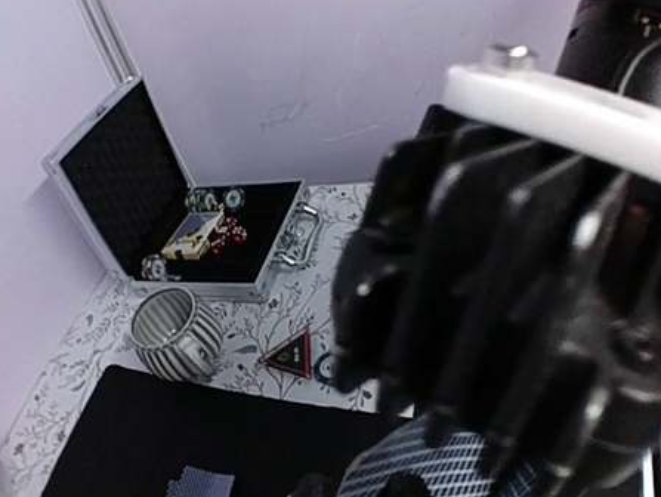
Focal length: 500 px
extra depth of the spot at pixel column 253, row 8 over the spot at pixel column 173, row 469: 17.9 cm
viewer distance to the spot at pixel column 107, row 434: 51.5 cm
the spot at pixel column 5, row 22 depth (from camera): 54.5 cm
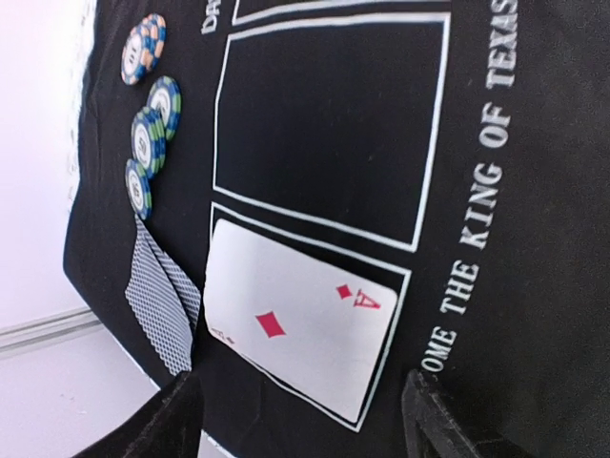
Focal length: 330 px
extra depth of the spot at pixel column 150, row 369 over the spot at pixel column 471, row 158: 13.0 cm
viewer distance to the spot at pixel column 423, row 423: 7.7 cm
the spot at pixel column 389, row 91 depth (from camera): 8.8 cm
